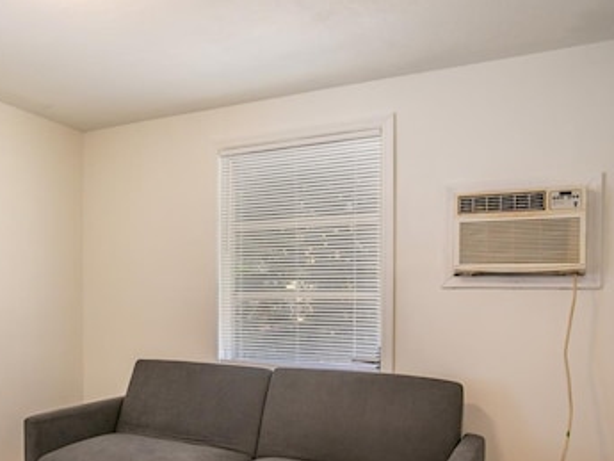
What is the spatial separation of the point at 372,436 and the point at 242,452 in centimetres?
70

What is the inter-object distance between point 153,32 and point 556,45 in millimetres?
1808

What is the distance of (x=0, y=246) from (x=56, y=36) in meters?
1.36

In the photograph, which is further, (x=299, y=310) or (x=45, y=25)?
(x=299, y=310)

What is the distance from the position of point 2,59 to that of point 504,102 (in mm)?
2420

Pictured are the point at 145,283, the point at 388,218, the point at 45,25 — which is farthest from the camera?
the point at 145,283

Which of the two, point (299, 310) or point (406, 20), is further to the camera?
point (299, 310)

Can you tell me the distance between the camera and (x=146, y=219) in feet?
12.1

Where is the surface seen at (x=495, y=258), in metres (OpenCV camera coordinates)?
(0.87, 0.14, 2.77)

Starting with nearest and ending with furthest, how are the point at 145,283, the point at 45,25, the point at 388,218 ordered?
the point at 45,25 → the point at 388,218 → the point at 145,283

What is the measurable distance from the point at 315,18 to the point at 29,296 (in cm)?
235

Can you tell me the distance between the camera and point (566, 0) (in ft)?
7.99

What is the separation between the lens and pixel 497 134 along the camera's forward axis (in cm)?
292

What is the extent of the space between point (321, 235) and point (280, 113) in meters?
0.75

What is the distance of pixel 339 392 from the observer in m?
2.81

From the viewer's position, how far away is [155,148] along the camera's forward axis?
372 centimetres

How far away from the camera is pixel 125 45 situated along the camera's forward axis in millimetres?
2668

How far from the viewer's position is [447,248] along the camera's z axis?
2.93m

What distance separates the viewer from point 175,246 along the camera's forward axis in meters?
3.58

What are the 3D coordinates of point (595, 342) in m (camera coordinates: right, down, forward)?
(1.28, 0.51, 2.66)

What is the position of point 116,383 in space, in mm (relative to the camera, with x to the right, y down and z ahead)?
(-1280, 1027, 3691)

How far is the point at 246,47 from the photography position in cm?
273

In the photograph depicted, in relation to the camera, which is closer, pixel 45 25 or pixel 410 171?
pixel 45 25
